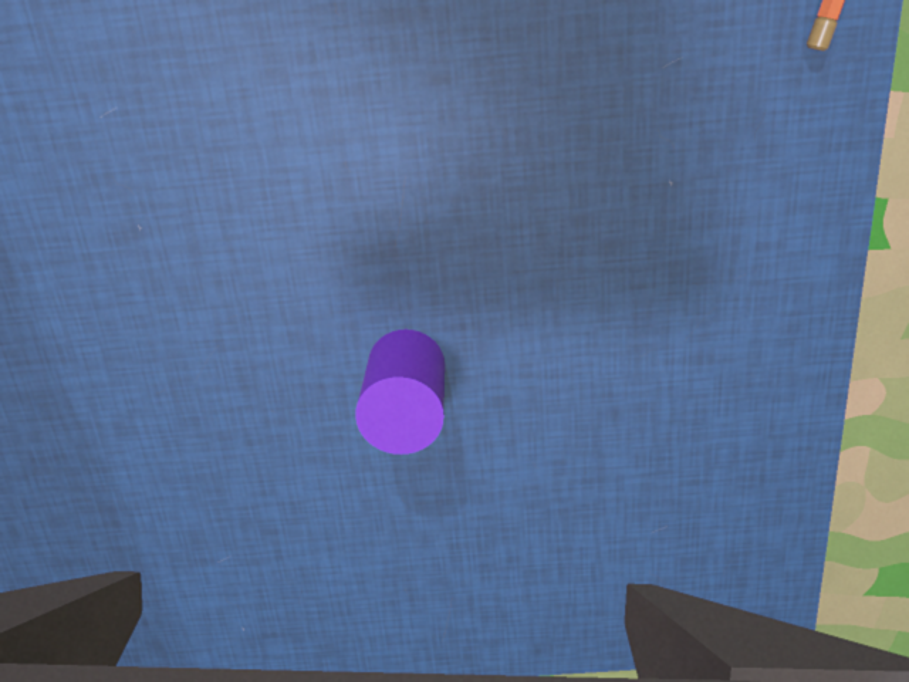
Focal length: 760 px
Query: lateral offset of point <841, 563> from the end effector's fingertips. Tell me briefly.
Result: About 200 mm to the right.
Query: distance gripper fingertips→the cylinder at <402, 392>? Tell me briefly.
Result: The gap is 149 mm.
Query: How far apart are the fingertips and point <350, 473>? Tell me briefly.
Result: Distance is 217 mm.
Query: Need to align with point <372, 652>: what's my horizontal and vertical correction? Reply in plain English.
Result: 29 mm to the left and 155 mm down in the end effector's frame.
